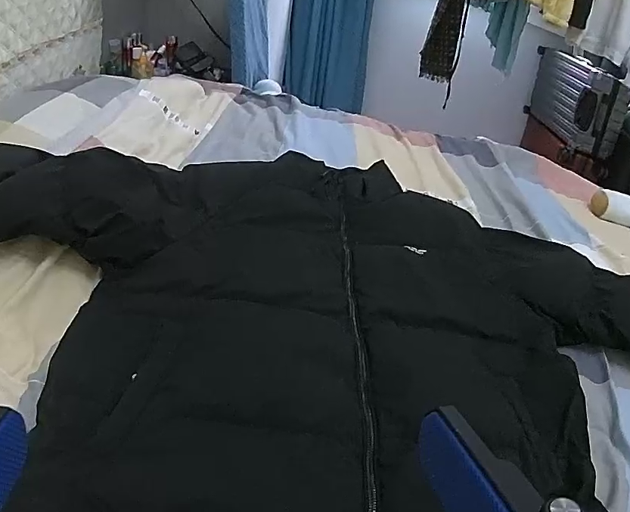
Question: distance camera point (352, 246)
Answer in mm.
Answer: About 613 millimeters.

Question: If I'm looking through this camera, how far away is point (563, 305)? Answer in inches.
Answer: 22.3 inches from the camera.

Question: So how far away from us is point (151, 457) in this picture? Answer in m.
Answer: Roughly 0.309 meters.

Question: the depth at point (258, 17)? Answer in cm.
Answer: About 129.4 centimeters.

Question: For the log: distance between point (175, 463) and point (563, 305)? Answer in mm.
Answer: Approximately 517 millimeters.

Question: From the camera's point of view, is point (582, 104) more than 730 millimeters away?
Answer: Yes.

